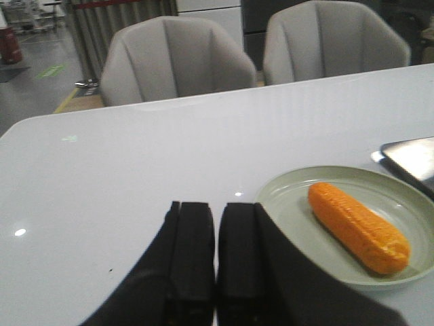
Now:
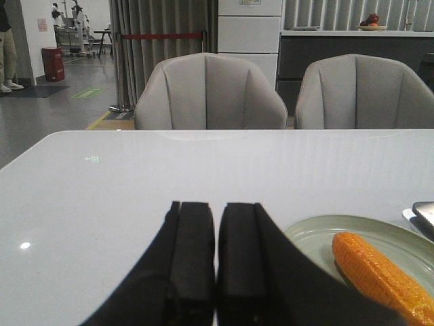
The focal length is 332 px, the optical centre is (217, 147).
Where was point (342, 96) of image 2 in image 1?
[308, 45]
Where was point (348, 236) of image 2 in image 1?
[322, 186]
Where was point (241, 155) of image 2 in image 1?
[214, 119]
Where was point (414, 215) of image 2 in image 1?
[382, 157]
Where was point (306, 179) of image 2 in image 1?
[279, 135]
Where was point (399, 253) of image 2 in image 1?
[370, 194]
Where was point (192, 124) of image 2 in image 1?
[163, 93]
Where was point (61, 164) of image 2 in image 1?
[31, 154]
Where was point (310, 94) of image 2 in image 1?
[277, 46]
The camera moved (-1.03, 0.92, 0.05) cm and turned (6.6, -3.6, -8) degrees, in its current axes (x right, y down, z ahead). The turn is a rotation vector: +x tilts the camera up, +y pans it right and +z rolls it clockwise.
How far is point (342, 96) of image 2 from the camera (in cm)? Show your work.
Same point in image 1: (308, 45)
Lens distortion: small
With the camera's turn undone = (308, 45) rotated by (-6.6, 3.6, 8) degrees = (339, 99)
Parallax in x = 339 - 342 = -3 px, too small to triangulate
Depth by eye ≈ 114.7 cm
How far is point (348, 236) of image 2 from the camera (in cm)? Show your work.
Same point in image 1: (322, 186)
Lens distortion: small
With the camera's turn undone = (322, 186) rotated by (-6.6, 3.6, 8) degrees = (339, 243)
Parallax in x = 339 - 348 = -9 px, too small to triangulate
Depth by eye ≈ 37.1 cm
